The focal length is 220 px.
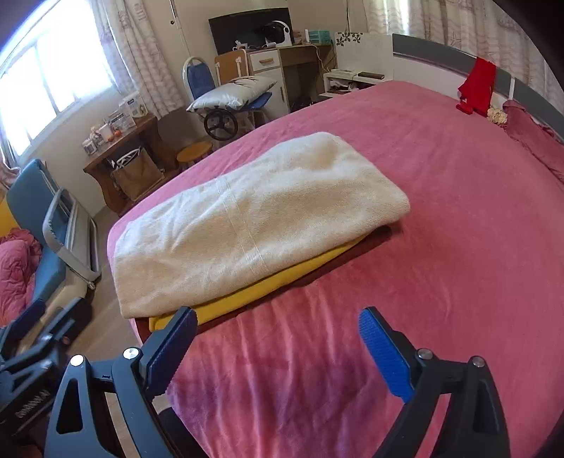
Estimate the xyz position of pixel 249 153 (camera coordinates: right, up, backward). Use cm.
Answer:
(-7.5, 24.7, -54.6)

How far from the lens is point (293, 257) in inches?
10.81

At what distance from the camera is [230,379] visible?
0.764 ft

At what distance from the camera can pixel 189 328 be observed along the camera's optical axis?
0.338 ft

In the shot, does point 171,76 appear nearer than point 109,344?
No

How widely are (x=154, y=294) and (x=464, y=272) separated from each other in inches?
18.41

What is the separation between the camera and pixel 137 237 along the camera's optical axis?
1.005ft

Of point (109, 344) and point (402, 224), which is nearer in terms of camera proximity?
point (402, 224)

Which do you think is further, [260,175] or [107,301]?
[107,301]

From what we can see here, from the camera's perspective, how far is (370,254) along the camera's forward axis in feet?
0.990

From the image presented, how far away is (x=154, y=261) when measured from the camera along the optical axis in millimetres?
284

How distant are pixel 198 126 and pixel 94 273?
1442 mm

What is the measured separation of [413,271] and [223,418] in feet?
1.070

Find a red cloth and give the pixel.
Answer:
(475, 86)

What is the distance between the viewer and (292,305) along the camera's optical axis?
281 mm

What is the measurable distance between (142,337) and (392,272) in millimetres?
386

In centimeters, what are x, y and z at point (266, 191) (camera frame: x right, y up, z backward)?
(-1.6, 7.7, -30.4)

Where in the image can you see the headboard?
[433,50]

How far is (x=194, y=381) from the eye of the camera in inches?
9.23
